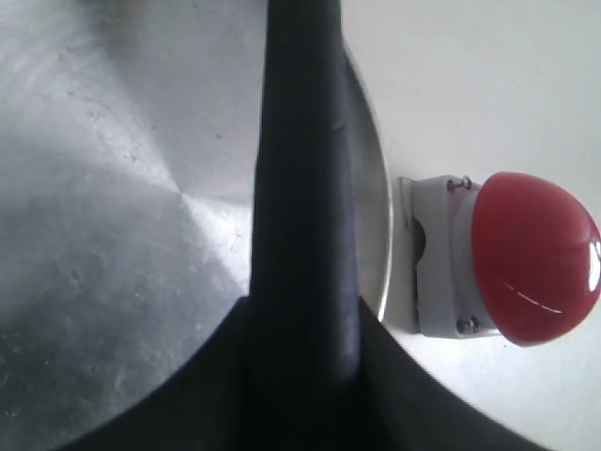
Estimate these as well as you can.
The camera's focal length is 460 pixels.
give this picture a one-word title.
metallic
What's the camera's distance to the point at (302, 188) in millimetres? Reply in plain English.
Maybe 84 millimetres.
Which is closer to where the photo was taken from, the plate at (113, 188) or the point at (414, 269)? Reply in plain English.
The nearer one is the plate at (113, 188).
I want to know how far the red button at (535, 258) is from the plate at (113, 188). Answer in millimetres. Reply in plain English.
Roughly 185 millimetres.
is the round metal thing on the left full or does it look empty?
the part of it in view looks empty.
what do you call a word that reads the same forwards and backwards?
it's called a palindrome.
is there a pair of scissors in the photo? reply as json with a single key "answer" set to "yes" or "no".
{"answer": "no"}
